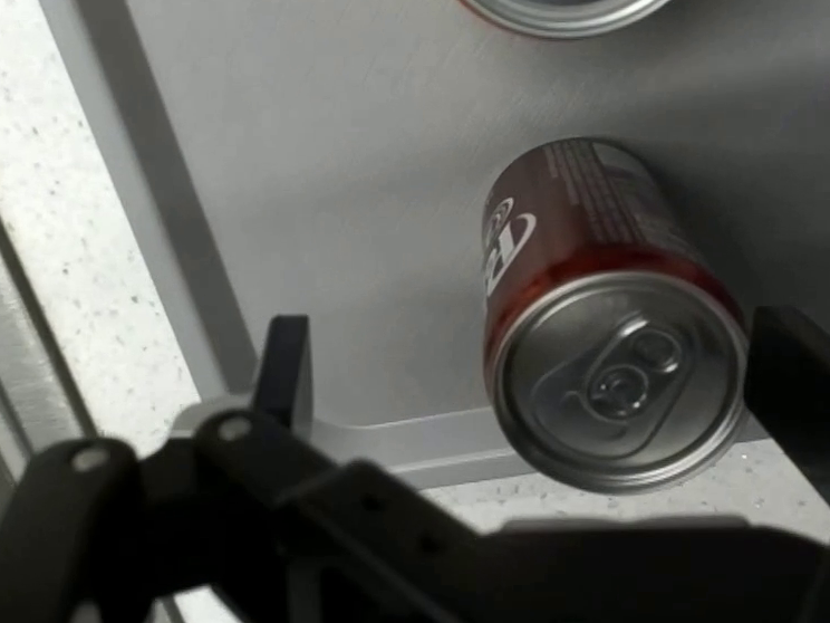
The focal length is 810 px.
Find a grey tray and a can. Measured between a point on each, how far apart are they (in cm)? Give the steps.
Grey tray: pixel (311, 106), depth ≈ 26.1 cm
Can: pixel (615, 337), depth ≈ 16.7 cm
Gap across the image ≈ 9.5 cm
Depth gap = 26.1 - 16.7 = 9.4 cm
Distance = √(gap across the image² + depth gap²) = √(9.5² + 9.4²) = 13.4 cm
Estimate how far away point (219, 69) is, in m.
0.26
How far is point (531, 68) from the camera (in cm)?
24.9
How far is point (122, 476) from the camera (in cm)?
10.4
